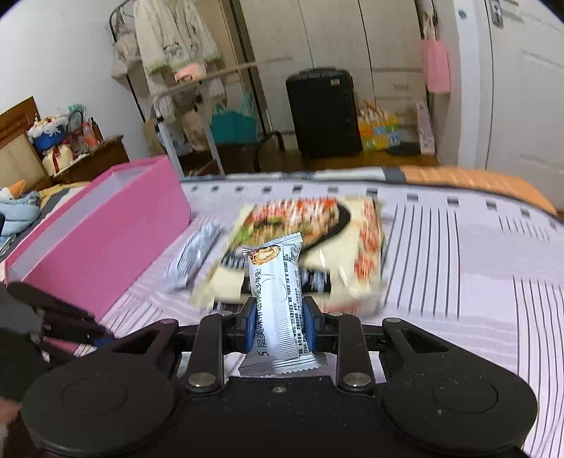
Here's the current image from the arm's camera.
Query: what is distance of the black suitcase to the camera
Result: Roughly 1333mm.
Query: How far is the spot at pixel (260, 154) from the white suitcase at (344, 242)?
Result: I don't see the white suitcase anywhere in the frame.
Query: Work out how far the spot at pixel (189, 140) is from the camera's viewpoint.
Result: Roughly 1581mm.
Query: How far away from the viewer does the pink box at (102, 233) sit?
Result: Roughly 261mm.
